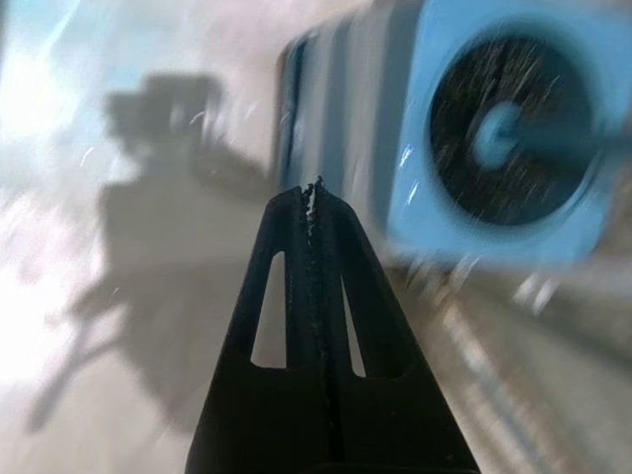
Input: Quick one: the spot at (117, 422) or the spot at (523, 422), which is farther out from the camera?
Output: the spot at (523, 422)
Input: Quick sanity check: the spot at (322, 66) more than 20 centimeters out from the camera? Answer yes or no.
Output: yes
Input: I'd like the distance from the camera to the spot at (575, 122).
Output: 23.1 centimeters
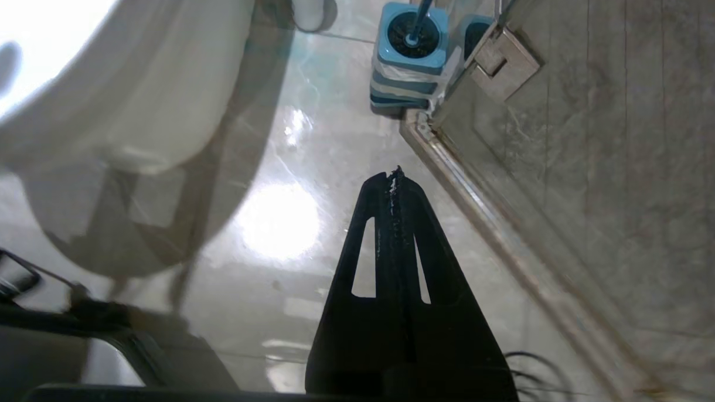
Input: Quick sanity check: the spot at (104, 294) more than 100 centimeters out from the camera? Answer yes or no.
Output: no
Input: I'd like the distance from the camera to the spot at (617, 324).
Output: 52.7 centimeters
